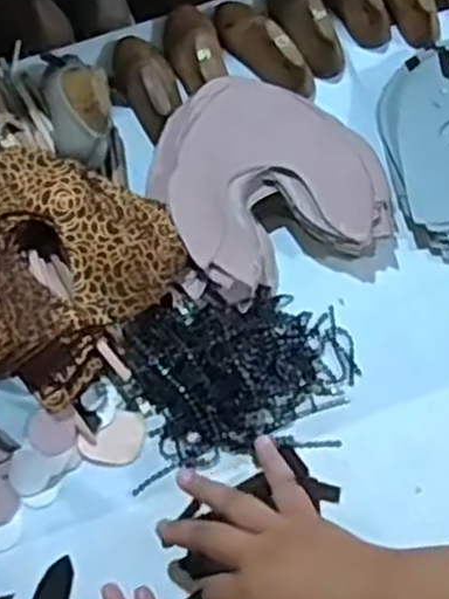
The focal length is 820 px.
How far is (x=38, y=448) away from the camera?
0.643 metres

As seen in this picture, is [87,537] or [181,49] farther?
[181,49]

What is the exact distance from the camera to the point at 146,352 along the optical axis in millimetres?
658

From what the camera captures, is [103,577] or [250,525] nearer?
[250,525]

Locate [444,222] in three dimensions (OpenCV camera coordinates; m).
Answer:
(0.190, -0.066, 0.695)

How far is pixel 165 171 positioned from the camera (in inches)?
27.27

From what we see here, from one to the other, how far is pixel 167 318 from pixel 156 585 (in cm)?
20.0

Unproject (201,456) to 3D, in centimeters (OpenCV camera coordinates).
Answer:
(-1.7, 12.2, 64.8)

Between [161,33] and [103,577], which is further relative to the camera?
[161,33]

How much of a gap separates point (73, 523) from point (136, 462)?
2.51 inches

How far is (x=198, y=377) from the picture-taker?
2.126ft

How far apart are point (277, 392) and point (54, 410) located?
0.173m

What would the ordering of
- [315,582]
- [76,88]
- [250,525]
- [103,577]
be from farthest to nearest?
[76,88]
[103,577]
[250,525]
[315,582]

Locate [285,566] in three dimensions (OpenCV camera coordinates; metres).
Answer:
(0.037, 0.159, 0.496)

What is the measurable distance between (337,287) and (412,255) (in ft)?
0.236

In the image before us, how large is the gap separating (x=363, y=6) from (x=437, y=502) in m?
0.469

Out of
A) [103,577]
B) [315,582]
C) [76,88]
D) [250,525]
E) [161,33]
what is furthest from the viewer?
[161,33]

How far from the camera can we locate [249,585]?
507 millimetres

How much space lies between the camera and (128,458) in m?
0.655

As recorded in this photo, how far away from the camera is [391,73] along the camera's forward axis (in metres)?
0.792

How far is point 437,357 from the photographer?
2.186 feet

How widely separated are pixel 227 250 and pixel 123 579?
10.16 inches

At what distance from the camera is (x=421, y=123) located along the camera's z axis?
2.385 feet
